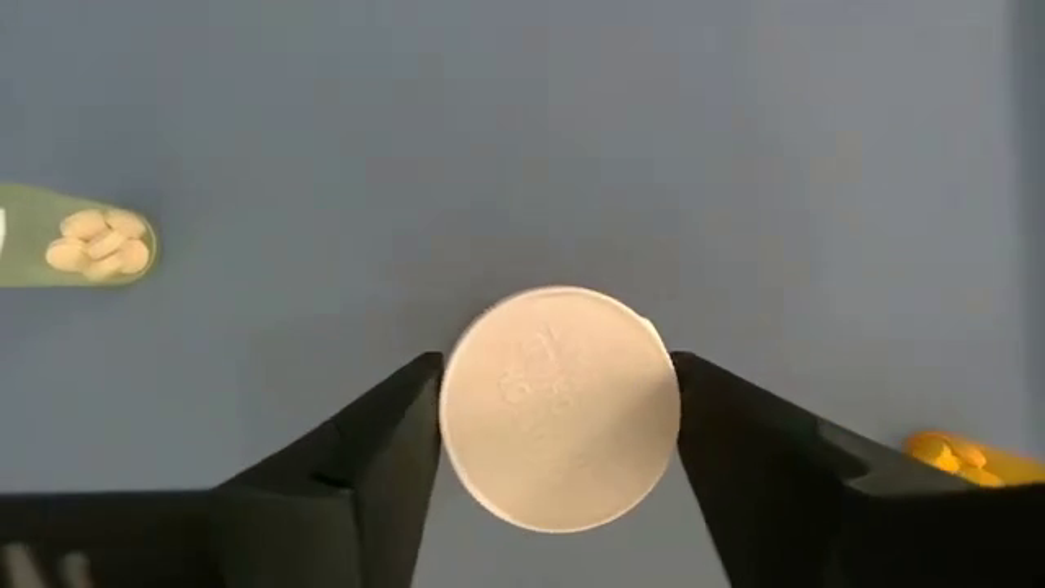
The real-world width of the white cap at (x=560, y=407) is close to 43 mm.
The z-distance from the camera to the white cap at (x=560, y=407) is 94 mm.
